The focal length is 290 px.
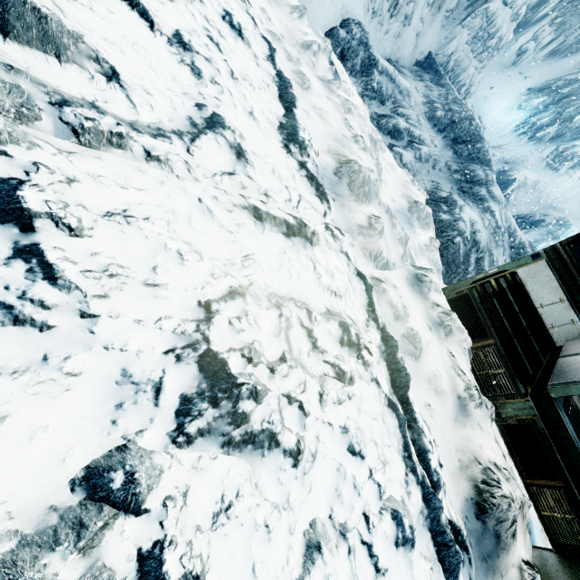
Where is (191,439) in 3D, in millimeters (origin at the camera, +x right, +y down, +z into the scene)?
(-692, 1049, 2041)

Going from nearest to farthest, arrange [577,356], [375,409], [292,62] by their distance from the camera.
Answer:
[375,409] < [577,356] < [292,62]

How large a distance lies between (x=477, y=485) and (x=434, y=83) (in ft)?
64.9

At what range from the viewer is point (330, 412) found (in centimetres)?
334

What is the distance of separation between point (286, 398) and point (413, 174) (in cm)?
1293

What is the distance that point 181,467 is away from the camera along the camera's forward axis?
1922 mm

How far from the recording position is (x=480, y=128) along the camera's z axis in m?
15.3

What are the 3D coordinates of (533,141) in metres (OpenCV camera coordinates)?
(20.75, -12.64, 24.73)

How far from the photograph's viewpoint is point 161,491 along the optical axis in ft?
5.71

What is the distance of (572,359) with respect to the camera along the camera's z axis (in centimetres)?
525

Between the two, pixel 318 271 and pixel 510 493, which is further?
pixel 510 493

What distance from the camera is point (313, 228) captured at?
4.83 metres

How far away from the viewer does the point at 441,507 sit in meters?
4.27

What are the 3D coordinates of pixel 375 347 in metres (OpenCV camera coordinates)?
(1.45, 0.98, 4.92)

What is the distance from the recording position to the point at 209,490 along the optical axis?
2018 millimetres

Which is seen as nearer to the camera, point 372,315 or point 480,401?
point 372,315

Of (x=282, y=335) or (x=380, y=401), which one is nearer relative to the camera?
(x=282, y=335)

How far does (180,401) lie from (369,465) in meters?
2.58

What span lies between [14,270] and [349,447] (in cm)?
341

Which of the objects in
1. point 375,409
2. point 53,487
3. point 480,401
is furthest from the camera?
point 480,401

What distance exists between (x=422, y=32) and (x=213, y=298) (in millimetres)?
22903

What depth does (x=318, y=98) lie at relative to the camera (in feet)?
26.2

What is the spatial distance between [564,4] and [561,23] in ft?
4.87
